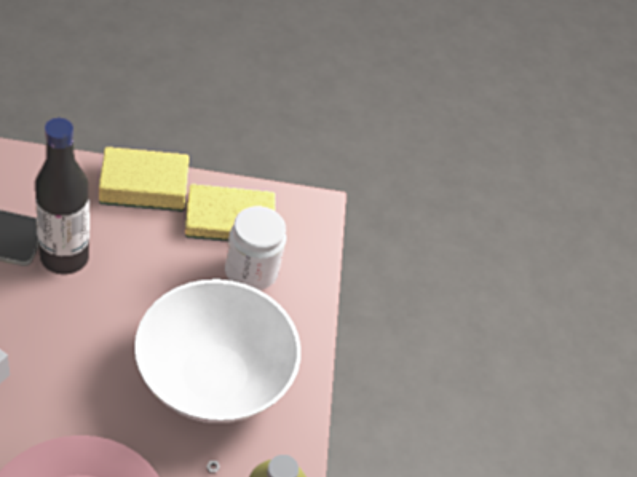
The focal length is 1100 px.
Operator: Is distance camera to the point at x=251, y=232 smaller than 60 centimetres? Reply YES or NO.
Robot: NO.
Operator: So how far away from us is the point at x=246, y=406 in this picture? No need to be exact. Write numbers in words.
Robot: One hundred twenty-seven centimetres.
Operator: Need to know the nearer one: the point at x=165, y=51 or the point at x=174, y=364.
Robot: The point at x=174, y=364.
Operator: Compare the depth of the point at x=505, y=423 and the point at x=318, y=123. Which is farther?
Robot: The point at x=318, y=123.
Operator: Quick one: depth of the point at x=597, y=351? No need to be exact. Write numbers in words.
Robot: Two hundred forty-four centimetres.
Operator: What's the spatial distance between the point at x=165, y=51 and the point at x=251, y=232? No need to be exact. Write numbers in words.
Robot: One hundred fifty-nine centimetres.
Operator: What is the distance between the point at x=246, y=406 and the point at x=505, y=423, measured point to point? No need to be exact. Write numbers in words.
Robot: One hundred fourteen centimetres.
